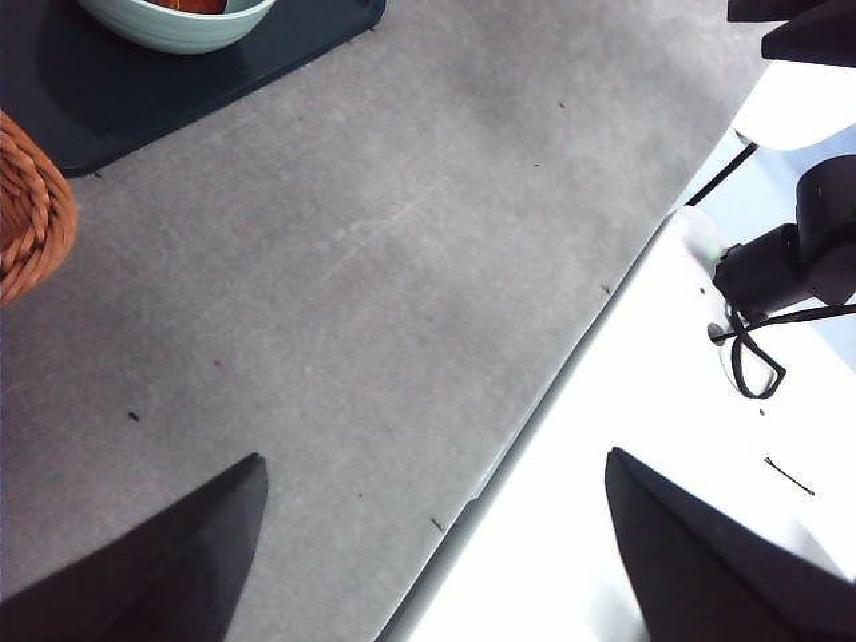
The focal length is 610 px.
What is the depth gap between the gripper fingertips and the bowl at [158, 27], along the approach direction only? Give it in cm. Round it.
roughly 22 centimeters

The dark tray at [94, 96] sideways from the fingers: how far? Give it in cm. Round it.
left 17 centimeters

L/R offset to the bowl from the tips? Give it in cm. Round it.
left 13 centimeters

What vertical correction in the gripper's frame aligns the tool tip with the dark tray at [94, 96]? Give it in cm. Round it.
up 7 centimeters

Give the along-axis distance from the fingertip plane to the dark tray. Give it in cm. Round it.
roughly 22 centimeters

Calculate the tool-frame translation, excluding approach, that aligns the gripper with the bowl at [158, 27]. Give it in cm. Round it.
left 13 centimeters, then up 10 centimeters

